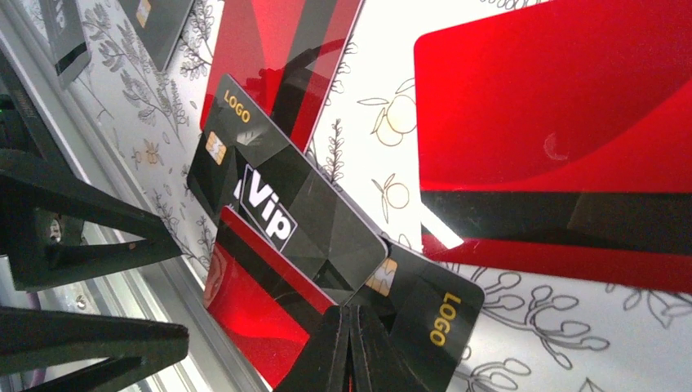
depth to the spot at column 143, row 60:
15.5 cm
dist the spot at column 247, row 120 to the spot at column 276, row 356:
8.5 cm
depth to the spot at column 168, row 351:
12.9 cm
